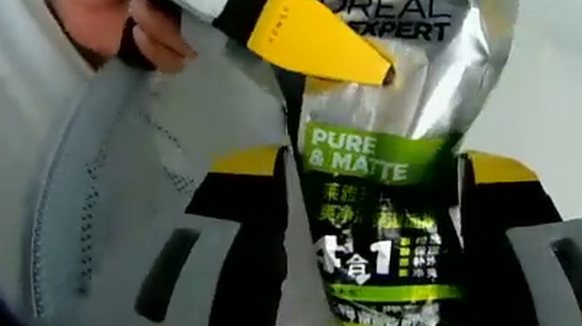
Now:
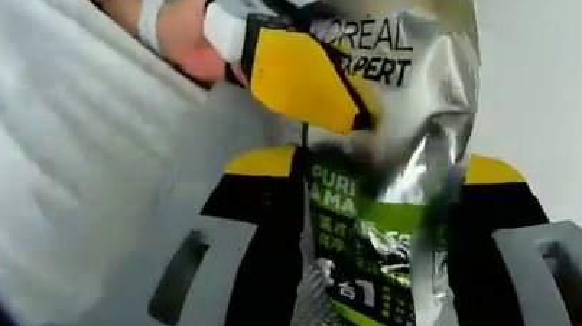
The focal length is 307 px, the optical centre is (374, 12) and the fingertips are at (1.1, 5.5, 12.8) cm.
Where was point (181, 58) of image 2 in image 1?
[67, 10]
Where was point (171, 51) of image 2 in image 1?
out of view
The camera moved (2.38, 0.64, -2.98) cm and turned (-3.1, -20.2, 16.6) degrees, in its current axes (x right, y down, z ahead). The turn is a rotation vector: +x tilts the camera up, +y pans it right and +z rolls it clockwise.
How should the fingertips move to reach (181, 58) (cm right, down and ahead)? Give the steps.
In image 1: (67, 10)
Lens distortion: too large to triangulate
Depth ≈ 21.0 cm
Right of the camera ≈ -15.6 cm
Down from the camera ≈ 3.7 cm
Offset = (right, down, depth) − fingertips = (-15.6, 3.7, 21.0) − (1.1, 5.5, 12.8) = (-16.7, -1.8, 8.2) cm
Between the fingers? no
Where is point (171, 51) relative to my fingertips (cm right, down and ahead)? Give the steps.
In image 1: out of view, so can't triangulate
Depth ≈ 20.9 cm
Right of the camera ≈ -16.6 cm
Down from the camera ≈ 3.2 cm
Offset = (right, down, depth) − fingertips = (-16.6, 3.2, 20.9) − (1.1, 5.5, 12.8) = (-17.7, -2.3, 8.1) cm
Between the fingers? no
